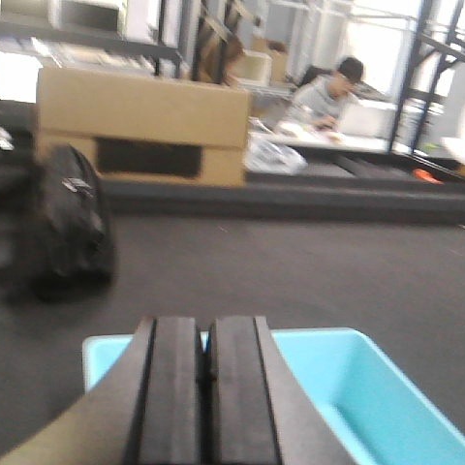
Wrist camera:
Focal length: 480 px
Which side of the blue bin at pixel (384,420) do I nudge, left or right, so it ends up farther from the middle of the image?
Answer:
left
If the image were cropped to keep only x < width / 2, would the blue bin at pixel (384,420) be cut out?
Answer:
yes
